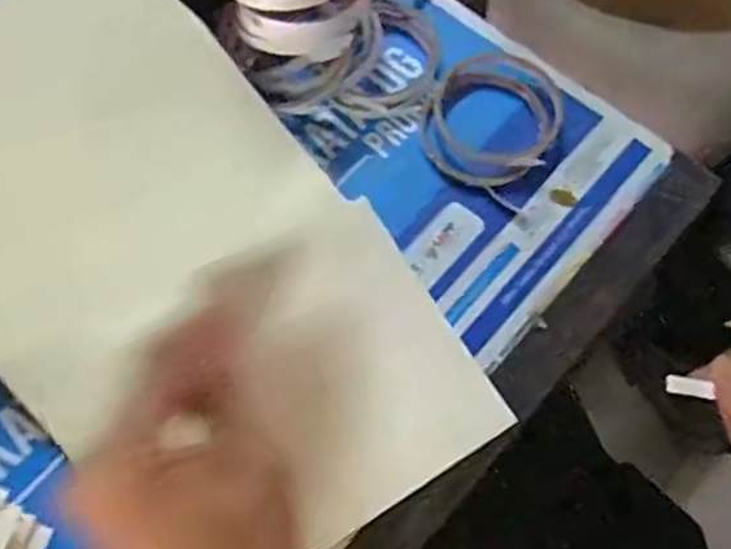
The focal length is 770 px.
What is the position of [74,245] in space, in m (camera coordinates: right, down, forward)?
(-0.164, -0.017, 0.445)

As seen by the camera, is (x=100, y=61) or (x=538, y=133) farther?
(x=538, y=133)

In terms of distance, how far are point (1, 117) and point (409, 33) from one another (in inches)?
10.52

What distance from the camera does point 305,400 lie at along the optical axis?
1.505 ft

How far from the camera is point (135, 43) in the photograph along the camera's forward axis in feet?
1.478

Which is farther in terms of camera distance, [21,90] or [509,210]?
[509,210]

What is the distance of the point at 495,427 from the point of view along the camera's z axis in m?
0.437

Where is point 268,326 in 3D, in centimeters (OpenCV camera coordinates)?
(-5.7, 3.0, 46.2)

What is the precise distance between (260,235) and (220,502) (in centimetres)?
22.5

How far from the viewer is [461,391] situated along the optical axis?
0.446 meters

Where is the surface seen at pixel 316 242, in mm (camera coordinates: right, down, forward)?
(-29, -20, 465)

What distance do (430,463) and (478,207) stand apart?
0.160 m

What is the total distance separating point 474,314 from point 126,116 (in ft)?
0.771

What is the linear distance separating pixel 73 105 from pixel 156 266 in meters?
0.102

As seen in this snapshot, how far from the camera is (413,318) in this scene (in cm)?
45.5

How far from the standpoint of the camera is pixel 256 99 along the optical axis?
18.68 inches

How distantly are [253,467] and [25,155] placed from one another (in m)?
0.260

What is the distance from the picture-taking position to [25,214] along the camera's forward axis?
43.7 centimetres

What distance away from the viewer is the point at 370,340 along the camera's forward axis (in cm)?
45.9

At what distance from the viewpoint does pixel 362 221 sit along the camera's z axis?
1.541ft

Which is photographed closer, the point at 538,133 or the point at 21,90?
the point at 21,90
